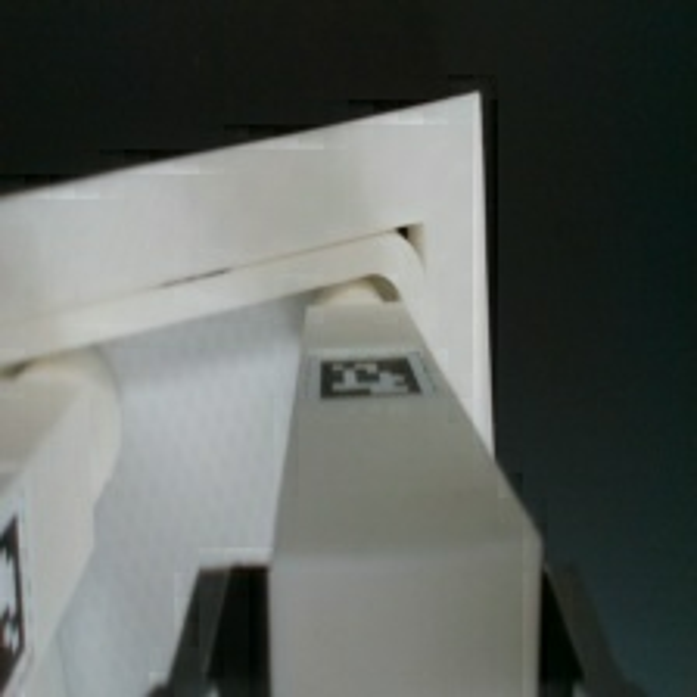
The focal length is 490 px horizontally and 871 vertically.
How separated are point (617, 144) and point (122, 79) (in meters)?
0.185

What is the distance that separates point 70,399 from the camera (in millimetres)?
149

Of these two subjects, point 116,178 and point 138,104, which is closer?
point 116,178

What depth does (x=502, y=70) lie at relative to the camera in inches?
7.26

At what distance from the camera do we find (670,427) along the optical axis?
0.211 metres

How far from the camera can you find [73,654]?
0.197 meters

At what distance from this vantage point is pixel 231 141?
178 millimetres

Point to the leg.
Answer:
(390,499)

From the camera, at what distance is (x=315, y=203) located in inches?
6.13

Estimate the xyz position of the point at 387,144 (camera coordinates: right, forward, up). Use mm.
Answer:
(11, 155, 35)

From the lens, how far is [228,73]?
17.5 centimetres

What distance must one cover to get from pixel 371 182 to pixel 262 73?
5.0cm

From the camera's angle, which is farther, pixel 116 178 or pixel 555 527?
pixel 555 527

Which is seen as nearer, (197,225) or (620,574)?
(197,225)

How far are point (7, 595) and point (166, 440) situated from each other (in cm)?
7.7

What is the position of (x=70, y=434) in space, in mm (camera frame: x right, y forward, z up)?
(-84, 146, -15)

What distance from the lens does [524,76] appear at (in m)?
0.186

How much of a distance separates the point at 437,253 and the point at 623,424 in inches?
4.13
